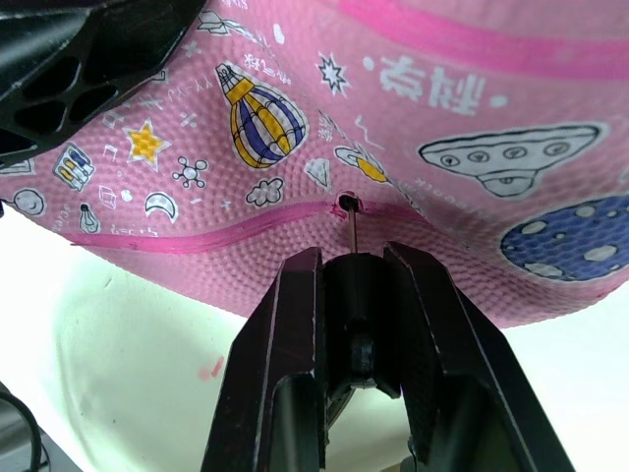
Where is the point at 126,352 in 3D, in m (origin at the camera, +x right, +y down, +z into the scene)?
(-0.128, 0.082, 0.259)

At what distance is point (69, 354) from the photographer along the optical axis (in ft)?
0.929

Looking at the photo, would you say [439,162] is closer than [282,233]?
Yes

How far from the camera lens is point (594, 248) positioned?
0.067m

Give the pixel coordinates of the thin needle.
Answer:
(351, 223)

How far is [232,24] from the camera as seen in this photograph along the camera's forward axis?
3.20 inches

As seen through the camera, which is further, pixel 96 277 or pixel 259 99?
pixel 96 277

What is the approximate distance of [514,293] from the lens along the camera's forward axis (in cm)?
9.2

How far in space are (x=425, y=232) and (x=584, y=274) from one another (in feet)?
0.130

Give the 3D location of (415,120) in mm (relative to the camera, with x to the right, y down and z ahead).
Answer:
(16, -18, 61)

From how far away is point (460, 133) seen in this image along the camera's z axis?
0.197 feet

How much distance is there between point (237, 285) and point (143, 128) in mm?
50

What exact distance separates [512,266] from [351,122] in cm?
4.6

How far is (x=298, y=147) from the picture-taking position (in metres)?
0.101

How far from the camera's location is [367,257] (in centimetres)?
8.8

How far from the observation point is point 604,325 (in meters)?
0.151

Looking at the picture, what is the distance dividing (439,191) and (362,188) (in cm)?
3.9
